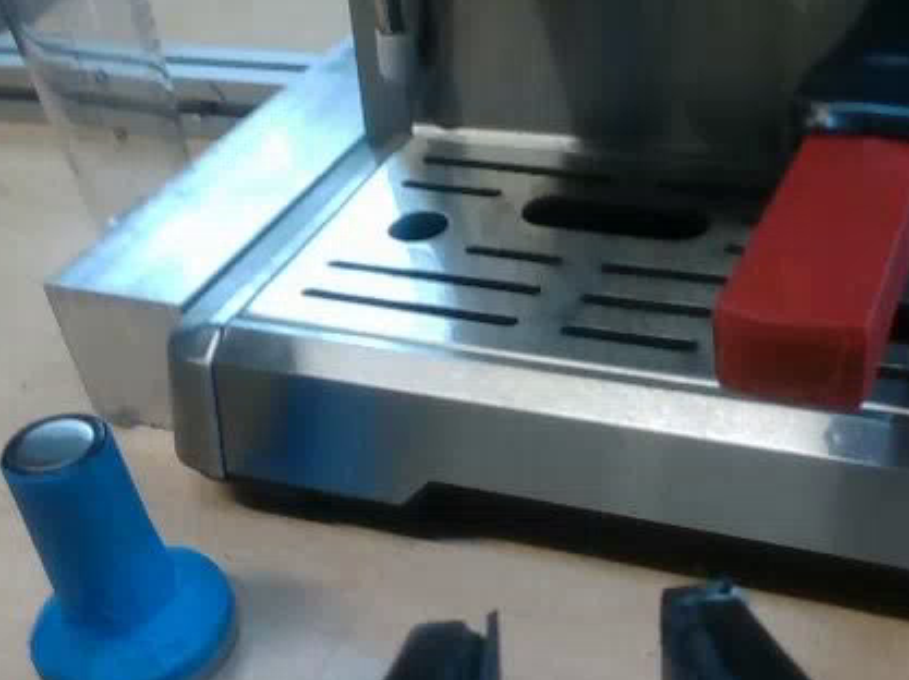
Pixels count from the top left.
How about the handle at pixel [805, 308], does it exceed 2 in across?
[a] No [b] Yes
Answer: a
Which sits in front relative to the camera, the handle at pixel [805, 308] or the espresso machine at pixel [679, 162]?
[a] the espresso machine [b] the handle
Answer: b
Measure the straight-line distance from the espresso machine at pixel [679, 162] to the blue tamper at pixel [131, 628].
[a] 8.2 in [b] 5.5 in [c] 2.5 in [d] 3.7 in
Answer: a
